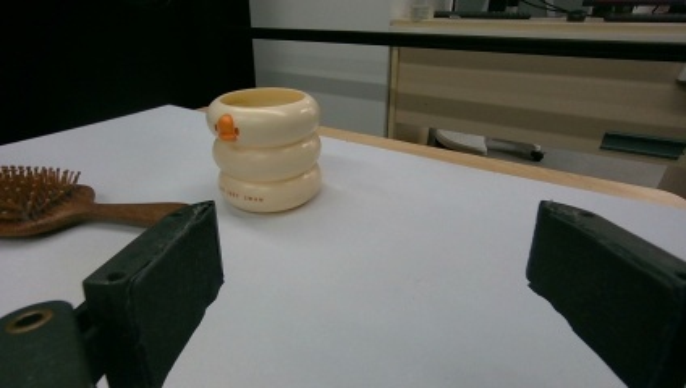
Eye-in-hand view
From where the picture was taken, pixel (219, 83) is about 1453 mm away.
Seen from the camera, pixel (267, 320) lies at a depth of 218 mm.
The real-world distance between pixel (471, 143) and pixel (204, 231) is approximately 2021 mm.
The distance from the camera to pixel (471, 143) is 1939 mm.
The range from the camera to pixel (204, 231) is 83 mm.
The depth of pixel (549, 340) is 204 mm.
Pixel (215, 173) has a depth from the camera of 410 mm.
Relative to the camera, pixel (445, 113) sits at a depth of 1475 mm.
